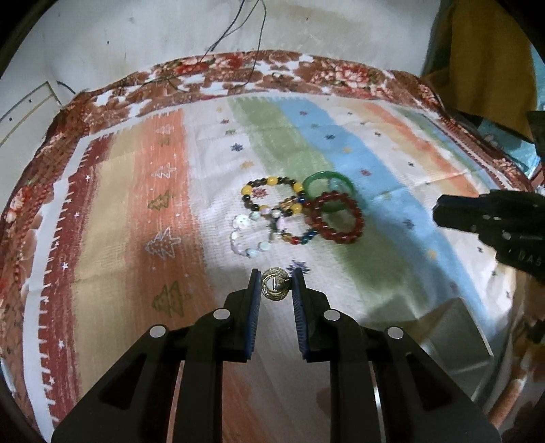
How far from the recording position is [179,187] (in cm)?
26.6

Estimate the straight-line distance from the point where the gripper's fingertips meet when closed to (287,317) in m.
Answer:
0.069

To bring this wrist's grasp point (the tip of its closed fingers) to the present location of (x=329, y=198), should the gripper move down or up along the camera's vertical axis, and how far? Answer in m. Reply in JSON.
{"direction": "up", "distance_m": 0.069}

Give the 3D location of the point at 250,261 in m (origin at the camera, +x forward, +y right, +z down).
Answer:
(0.212, -0.026, 0.038)

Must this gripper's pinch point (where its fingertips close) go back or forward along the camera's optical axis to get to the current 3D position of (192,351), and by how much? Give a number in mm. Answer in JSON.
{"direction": "back", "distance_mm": 77}

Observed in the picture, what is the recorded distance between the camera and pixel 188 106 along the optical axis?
0.435 metres

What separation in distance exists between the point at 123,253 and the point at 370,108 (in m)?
0.741

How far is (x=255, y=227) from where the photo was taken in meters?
0.239

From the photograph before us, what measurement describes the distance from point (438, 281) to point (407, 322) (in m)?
0.083

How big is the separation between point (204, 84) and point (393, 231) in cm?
66.6

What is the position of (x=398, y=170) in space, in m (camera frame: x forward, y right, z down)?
(0.347, 0.238, -0.105)

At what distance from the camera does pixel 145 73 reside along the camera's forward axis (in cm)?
55.1

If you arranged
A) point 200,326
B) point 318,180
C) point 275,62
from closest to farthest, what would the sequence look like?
point 200,326 → point 318,180 → point 275,62

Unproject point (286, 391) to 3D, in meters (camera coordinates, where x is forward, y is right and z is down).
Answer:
(0.134, 0.009, 0.138)

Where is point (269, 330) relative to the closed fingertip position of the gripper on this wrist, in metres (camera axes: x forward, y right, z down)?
(0.038, -0.005, 0.059)

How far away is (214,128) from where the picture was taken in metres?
0.372

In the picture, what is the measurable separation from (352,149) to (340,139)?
38 mm

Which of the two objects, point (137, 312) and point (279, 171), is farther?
point (279, 171)

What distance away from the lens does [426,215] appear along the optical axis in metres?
0.282

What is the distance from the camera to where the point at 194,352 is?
0.053 m

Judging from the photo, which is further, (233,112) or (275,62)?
(275,62)

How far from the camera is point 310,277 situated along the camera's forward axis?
0.206 m

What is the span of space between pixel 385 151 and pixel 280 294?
40.7cm

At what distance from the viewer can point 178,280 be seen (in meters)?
0.189

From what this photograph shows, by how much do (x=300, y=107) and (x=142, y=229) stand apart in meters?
0.455

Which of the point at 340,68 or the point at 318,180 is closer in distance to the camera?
the point at 318,180

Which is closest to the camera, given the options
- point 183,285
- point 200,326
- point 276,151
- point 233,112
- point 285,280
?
point 200,326
